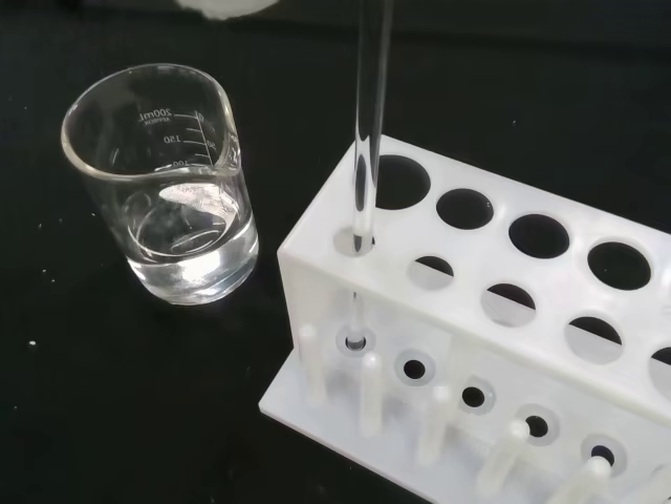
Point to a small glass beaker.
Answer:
(168,200)

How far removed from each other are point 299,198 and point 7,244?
15.8 cm

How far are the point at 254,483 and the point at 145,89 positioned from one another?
176 mm

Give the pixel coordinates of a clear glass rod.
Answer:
(369, 116)

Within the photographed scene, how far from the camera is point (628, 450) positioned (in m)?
0.267

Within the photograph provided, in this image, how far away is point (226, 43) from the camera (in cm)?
43.7

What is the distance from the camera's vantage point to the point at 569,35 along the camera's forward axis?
43.0 centimetres

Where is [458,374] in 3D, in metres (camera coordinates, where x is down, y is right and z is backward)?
(0.046, 0.046, -0.244)

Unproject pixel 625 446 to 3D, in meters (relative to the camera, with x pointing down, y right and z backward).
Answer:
(0.080, 0.119, -0.268)

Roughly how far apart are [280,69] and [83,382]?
9.11 inches

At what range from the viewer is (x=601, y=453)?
0.271 meters

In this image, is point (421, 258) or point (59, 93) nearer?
point (421, 258)

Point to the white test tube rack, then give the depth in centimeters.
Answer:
[493, 284], 22.2 centimeters

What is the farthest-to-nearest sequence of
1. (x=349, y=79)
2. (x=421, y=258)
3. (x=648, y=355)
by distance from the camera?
(x=349, y=79) > (x=421, y=258) > (x=648, y=355)

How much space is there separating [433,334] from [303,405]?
0.227 feet

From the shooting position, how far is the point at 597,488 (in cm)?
21.1

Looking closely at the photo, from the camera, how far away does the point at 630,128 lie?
381 mm

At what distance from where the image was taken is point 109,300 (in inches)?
12.80

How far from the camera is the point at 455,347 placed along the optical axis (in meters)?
0.225

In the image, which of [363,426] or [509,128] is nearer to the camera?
[363,426]
